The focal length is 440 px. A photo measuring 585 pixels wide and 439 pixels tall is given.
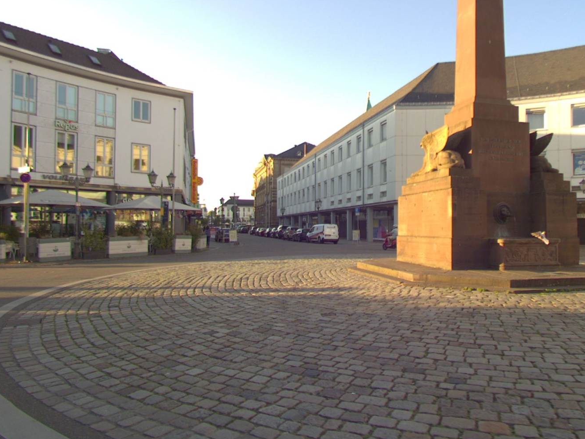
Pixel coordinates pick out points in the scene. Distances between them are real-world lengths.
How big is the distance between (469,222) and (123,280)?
9.50 meters

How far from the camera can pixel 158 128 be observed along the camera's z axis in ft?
106

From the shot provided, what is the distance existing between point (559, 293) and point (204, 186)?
54.4m

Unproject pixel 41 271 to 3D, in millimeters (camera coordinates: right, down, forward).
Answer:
(-8750, 1781, 16160)

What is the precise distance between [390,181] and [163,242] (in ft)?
69.0

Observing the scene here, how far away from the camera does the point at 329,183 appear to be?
55896 millimetres

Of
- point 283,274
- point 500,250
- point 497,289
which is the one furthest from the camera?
point 283,274

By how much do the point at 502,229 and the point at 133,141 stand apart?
2699 cm

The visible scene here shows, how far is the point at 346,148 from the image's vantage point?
49.2 metres

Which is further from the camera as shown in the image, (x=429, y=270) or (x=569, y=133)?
(x=569, y=133)

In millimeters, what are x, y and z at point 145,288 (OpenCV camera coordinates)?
(-3533, 1603, 10937)

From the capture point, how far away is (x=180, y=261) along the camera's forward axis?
66.7ft

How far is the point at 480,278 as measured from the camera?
337 inches

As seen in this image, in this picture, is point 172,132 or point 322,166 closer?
point 172,132

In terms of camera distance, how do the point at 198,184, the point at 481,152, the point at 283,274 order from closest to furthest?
the point at 481,152 → the point at 283,274 → the point at 198,184

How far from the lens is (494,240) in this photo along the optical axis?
32.0 feet

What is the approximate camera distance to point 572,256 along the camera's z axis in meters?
10.3

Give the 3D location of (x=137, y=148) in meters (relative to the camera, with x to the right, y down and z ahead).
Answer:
(-10.79, -4.86, 31.66)

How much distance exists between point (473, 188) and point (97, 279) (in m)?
10.5

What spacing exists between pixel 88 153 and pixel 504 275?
2760cm

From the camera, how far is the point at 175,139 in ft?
109

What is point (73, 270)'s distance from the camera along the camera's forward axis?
16.2m

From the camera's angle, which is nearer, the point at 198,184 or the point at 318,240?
the point at 318,240
